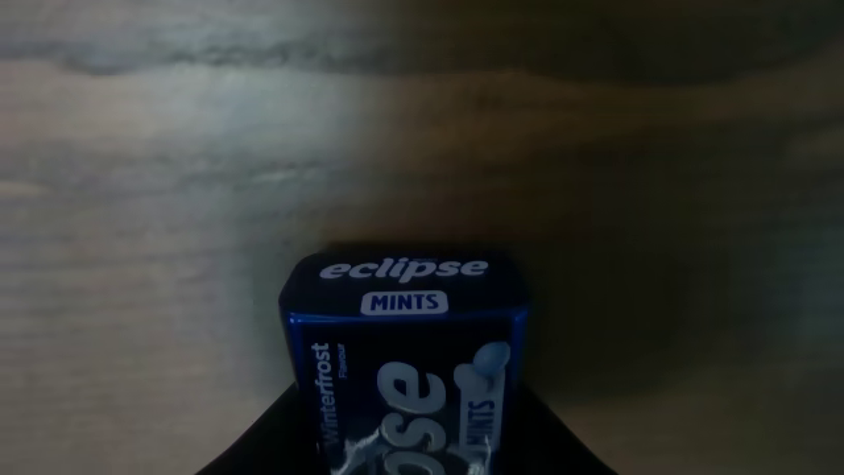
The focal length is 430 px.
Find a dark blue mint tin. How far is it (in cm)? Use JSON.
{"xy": [402, 318], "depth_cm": 6.3}
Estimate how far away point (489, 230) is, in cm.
8.6
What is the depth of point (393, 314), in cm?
6.3
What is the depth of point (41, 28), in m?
0.067
